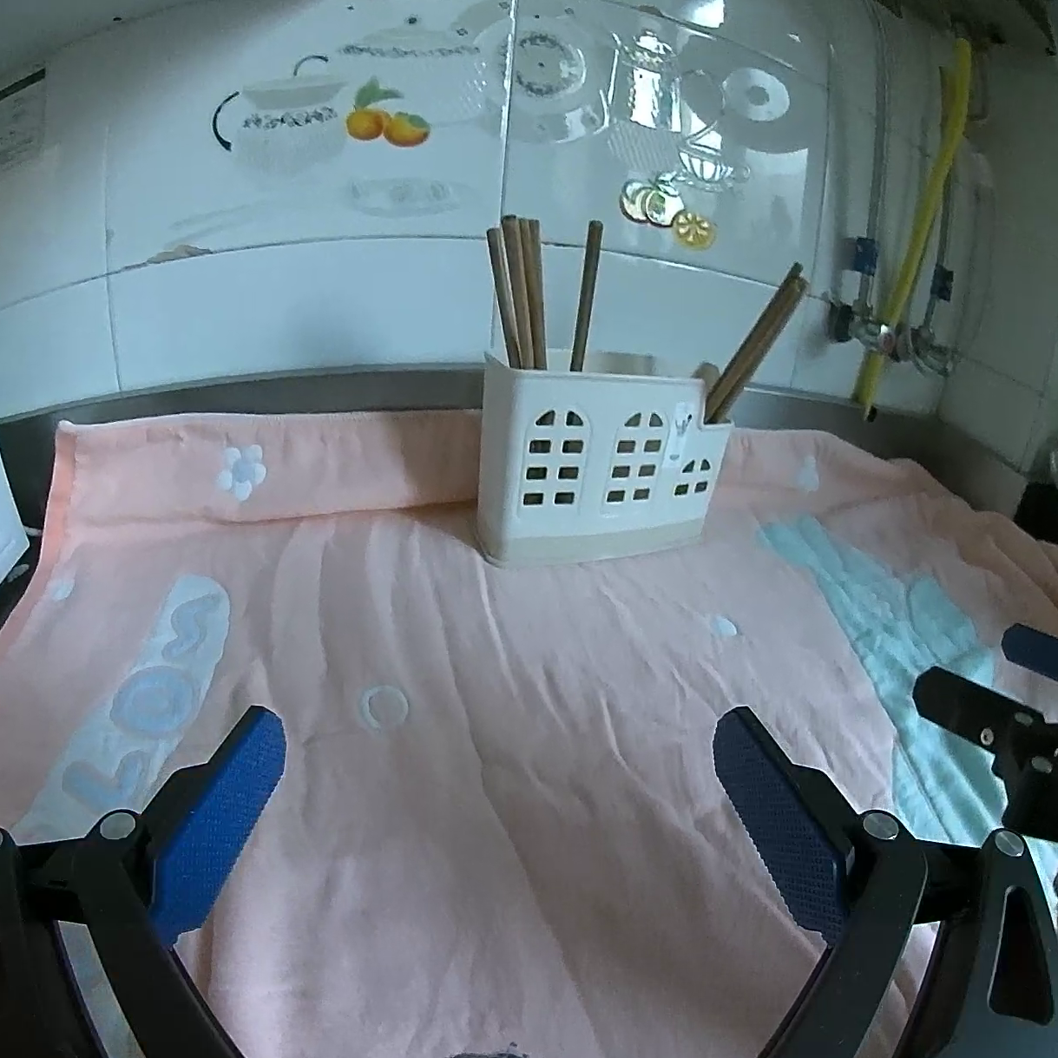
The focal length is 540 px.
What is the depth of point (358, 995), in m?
0.145
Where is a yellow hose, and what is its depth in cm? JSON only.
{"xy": [872, 370], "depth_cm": 49.5}
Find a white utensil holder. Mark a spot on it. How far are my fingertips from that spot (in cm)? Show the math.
Where the fingertips would meet: at (498, 701), depth: about 13.1 cm
White utensil holder: at (597, 463), depth: about 35.9 cm
Ahead = object depth - fingertip depth = 35.9 - 13.1 = 22.8 cm
Right of the fingertips: about 6.7 cm
Down from the fingertips: about -10.2 cm
Straight-line distance = sqrt(ahead^2 + right^2 + down^2) = sqrt(22.8^2 + 6.7^2 + (-10.2)^2) = 25.9 cm
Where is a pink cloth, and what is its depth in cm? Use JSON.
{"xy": [501, 844], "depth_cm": 20.9}
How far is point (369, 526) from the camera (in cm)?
41.5
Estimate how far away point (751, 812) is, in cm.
8.8
